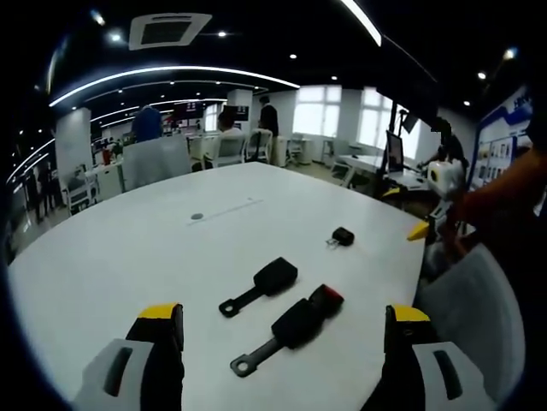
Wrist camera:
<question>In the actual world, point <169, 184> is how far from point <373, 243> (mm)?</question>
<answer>920 millimetres.</answer>
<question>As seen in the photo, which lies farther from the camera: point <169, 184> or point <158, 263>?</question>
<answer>Point <169, 184>.</answer>
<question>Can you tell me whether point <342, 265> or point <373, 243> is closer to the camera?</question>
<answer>Point <342, 265>.</answer>
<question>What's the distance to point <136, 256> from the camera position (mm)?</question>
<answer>334 millimetres.</answer>
